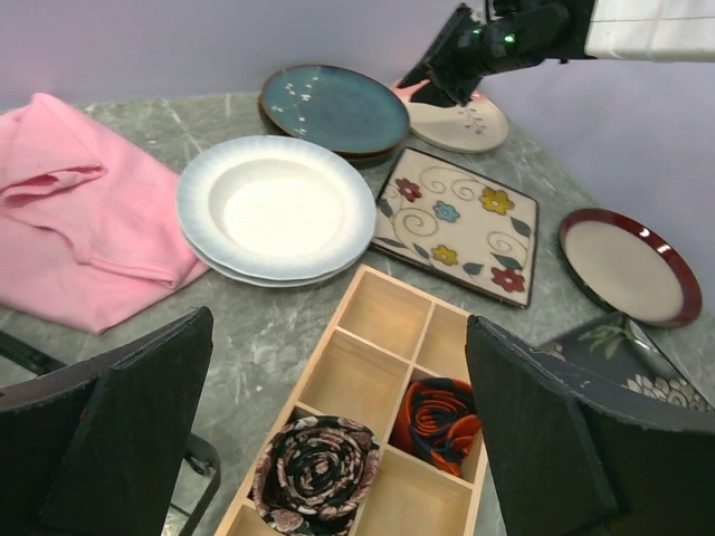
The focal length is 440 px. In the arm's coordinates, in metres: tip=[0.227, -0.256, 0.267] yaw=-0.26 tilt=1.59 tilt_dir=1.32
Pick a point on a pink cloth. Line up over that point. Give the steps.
Pink cloth: pixel (95, 250)
Where the gripper would land: (275, 477)
Error right in the image ≈ -0.191 m
Error up in the image ≈ 0.191 m
Image right, in the arm's axes = (cos(yaw), sin(yaw)) = (cos(-0.26), sin(-0.26)) = (0.966, -0.257)
Image up, in the arm's axes = (-sin(yaw), cos(yaw)) = (0.257, 0.966)
Move = error right × image right + error up × image up = -0.191 × (0.966, -0.257) + 0.191 × (0.257, 0.966) = (-0.135, 0.234) m
New position = tip + move = (0.227, -0.256) + (-0.135, 0.234) = (0.092, -0.022) m
Length of the move = √((-0.135)² + 0.234²) = 0.270 m
Lined up already (within 0.02 m)? 0.270 ≥ 0.02, so no
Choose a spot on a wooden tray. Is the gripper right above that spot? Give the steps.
Wooden tray: pixel (391, 335)
Where the gripper would land: (275, 477)
Error right in the image ≈ 0.103 m
Error up in the image ≈ 0.159 m
Image right, in the arm's axes = (cos(yaw), sin(yaw)) = (cos(-0.26), sin(-0.26)) = (0.966, -0.257)
Image up, in the arm's axes = (-sin(yaw), cos(yaw)) = (0.257, 0.966)
Move = error right × image right + error up × image up = 0.103 × (0.966, -0.257) + 0.159 × (0.257, 0.966) = (0.140, 0.127) m
New position = tip + move = (0.227, -0.256) + (0.140, 0.127) = (0.367, -0.129) m
Length of the move = √(0.140² + 0.127²) = 0.189 m
Lined up (within 0.02 m)? 0.189 ≥ 0.02, so no
